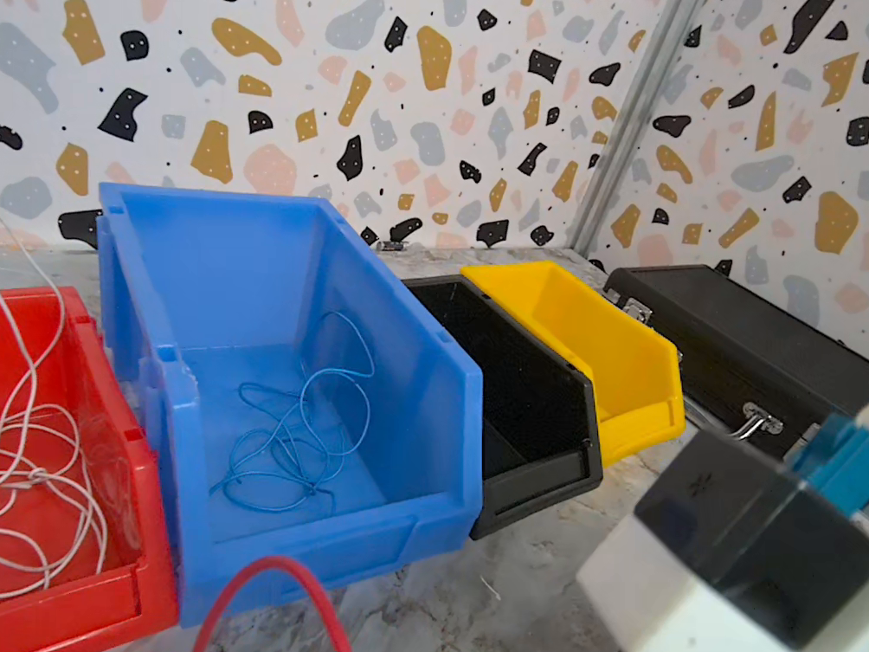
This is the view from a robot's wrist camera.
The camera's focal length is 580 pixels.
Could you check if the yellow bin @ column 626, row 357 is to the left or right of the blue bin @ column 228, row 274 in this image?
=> right
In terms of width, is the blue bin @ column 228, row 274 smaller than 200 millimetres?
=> yes
